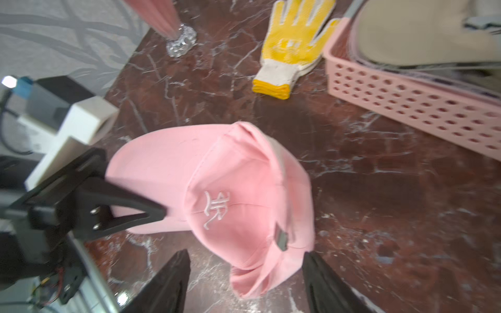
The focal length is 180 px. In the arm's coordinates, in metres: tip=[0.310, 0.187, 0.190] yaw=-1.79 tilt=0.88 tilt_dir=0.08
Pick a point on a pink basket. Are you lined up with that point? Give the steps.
Pink basket: at (428, 99)
Going straight down, the gripper lands at: (288, 241)
Gap right in the picture ≈ 0.171 m
Gap up in the picture ≈ 0.140 m
Picture right, in the arm's axes = (cos(yaw), sin(yaw)) = (cos(-1.79), sin(-1.79)) = (-0.217, -0.976)
Picture up, in the arm's axes = (-sin(yaw), cos(yaw)) = (0.976, -0.217)
Move = gap right × picture right + gap up × picture up = 0.171 × (-0.217, -0.976) + 0.140 × (0.976, -0.217) = (0.100, -0.197) m
Goal = tip + move = (0.310, 0.187) + (0.100, -0.197) = (0.410, -0.010) m
Length of the move = √(0.100² + (-0.197)²) = 0.221 m
Lined up (within 0.02 m)? 0.221 ≥ 0.02, so no
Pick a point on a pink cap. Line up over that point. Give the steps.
Pink cap: at (228, 181)
Going straight down, the gripper lands at: (288, 241)
Gap right in the picture ≈ -0.052 m
Gap up in the picture ≈ 0.063 m
Picture right, in the arm's axes = (cos(yaw), sin(yaw)) = (cos(-1.79), sin(-1.79)) = (-0.217, -0.976)
Picture up, in the arm's axes = (-sin(yaw), cos(yaw)) = (0.976, -0.217)
Move = gap right × picture right + gap up × picture up = -0.052 × (-0.217, -0.976) + 0.063 × (0.976, -0.217) = (0.073, 0.037) m
Goal = tip + move = (0.310, 0.187) + (0.073, 0.037) = (0.383, 0.224) m
Length of the move = √(0.073² + 0.037²) = 0.082 m
Lined up already (within 0.02 m)? 0.082 ≥ 0.02, so no
